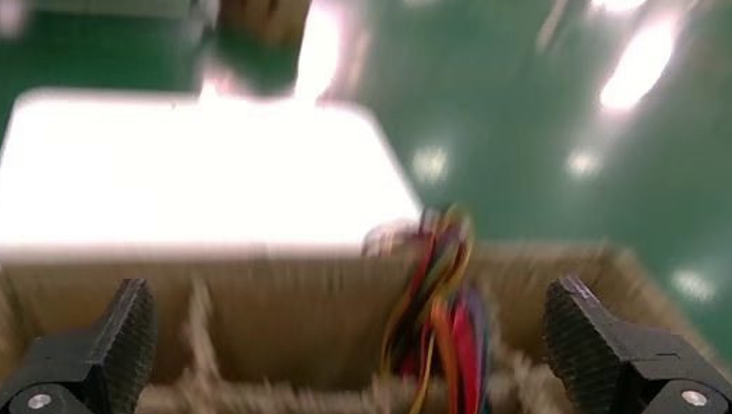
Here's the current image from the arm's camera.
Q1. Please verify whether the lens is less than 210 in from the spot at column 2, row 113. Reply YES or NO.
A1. YES

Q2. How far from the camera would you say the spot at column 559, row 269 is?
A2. 410 mm

